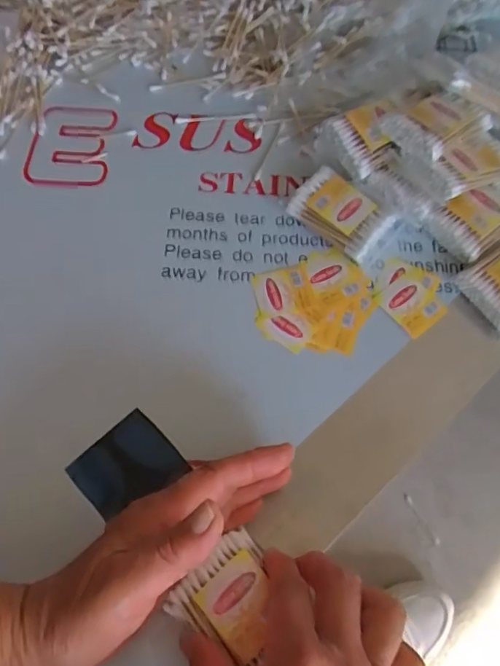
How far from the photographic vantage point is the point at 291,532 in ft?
1.03

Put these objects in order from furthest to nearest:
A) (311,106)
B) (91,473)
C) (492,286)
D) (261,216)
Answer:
(311,106)
(261,216)
(492,286)
(91,473)

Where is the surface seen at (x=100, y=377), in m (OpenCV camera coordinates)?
(-0.107, 0.032, 0.377)

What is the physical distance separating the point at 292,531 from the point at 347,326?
0.492ft

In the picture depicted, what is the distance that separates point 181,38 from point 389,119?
0.23 meters

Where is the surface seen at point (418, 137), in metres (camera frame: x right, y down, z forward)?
(0.127, -0.148, 0.397)

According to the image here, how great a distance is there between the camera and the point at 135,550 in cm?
23.6

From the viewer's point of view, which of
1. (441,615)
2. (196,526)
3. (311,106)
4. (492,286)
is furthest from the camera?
(441,615)

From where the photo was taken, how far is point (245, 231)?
423 mm

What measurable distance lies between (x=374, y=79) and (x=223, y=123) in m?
0.14

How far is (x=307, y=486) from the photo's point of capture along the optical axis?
328mm

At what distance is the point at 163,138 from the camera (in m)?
0.47

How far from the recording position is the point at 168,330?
1.264 ft

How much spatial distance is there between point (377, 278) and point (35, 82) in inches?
14.09

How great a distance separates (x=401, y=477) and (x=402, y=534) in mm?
81

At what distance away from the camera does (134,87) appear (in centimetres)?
48.5

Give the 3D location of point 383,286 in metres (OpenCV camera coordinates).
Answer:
(0.101, -0.035, 0.399)

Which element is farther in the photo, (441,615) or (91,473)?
(441,615)

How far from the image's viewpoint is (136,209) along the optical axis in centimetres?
43.5

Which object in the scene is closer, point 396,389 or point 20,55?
point 396,389

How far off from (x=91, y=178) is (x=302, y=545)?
334 millimetres

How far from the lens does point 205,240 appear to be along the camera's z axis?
41.6cm
